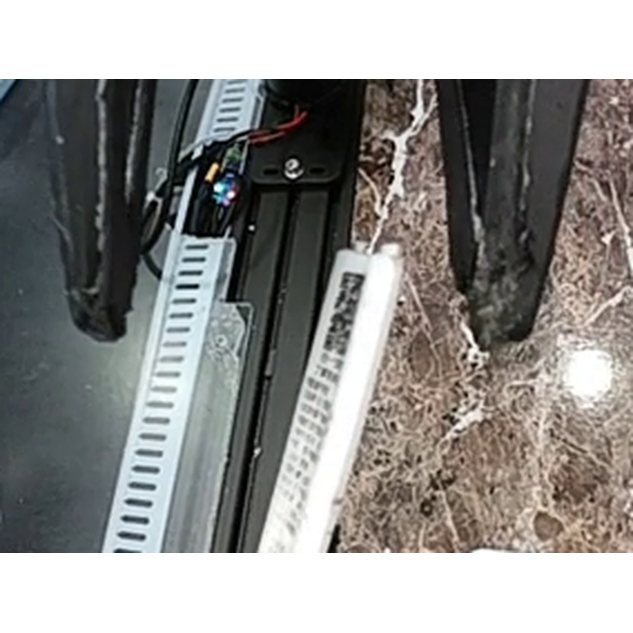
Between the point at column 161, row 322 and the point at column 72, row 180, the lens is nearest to the point at column 72, row 180.
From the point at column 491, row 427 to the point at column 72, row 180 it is 38.8 cm.
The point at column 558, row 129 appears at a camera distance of 8.0 cm.
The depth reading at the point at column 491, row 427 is 43.4 cm.
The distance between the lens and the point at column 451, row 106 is 11.1 cm.
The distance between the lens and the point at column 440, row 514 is 41.7 cm.
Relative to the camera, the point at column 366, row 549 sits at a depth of 41.5 cm.
